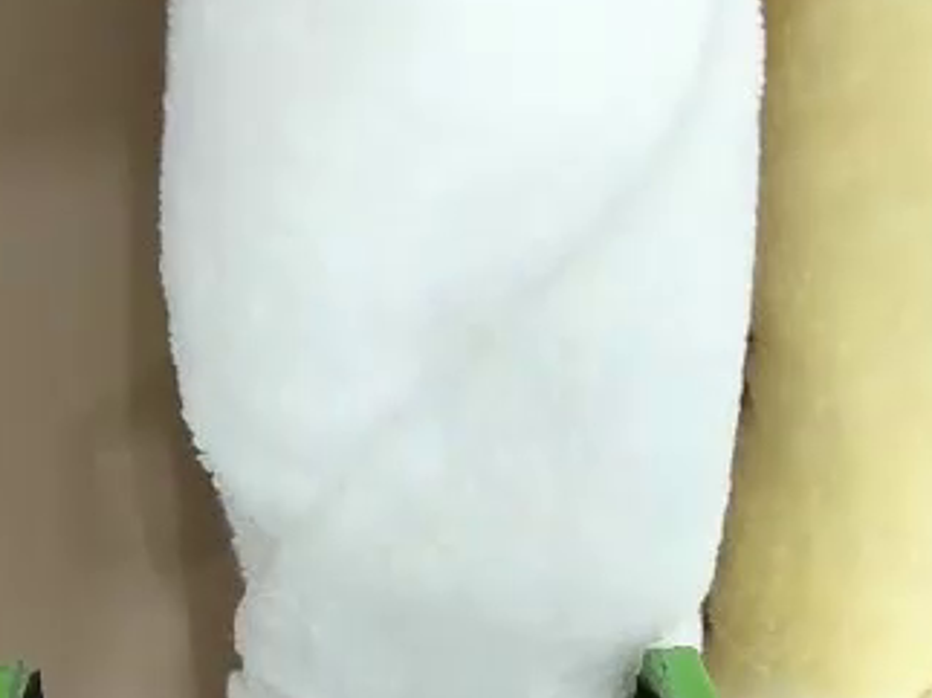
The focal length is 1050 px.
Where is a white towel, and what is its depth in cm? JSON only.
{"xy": [458, 349], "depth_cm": 12.7}
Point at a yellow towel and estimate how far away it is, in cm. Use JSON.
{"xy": [892, 322], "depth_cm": 19.6}
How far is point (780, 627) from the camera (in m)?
0.229
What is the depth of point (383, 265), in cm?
12.4
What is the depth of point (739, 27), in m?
0.133
